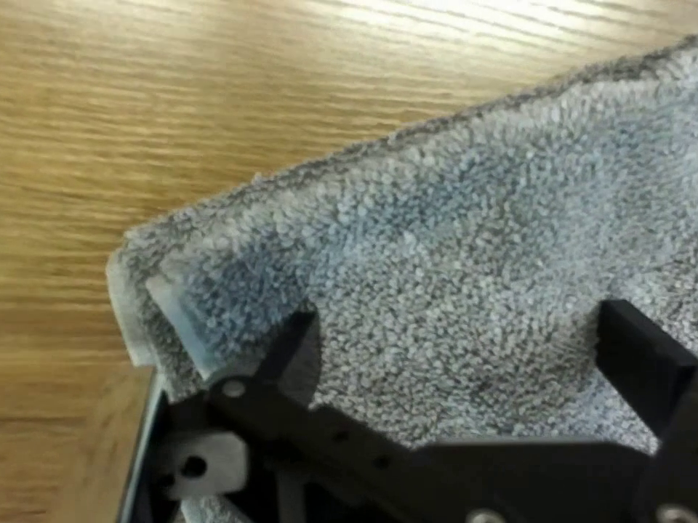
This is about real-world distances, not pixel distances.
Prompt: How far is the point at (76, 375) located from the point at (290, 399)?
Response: Going straight from the point at (76, 375) to the point at (290, 399) covers 0.110 meters.

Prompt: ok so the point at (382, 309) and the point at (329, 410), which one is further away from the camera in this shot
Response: Comparing the point at (382, 309) with the point at (329, 410), the object at greater depth is the point at (382, 309).

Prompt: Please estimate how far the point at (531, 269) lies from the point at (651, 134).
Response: The Euclidean distance from the point at (531, 269) to the point at (651, 134) measures 0.054 meters.

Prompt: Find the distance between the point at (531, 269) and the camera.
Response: The depth at the point at (531, 269) is 0.160 meters.

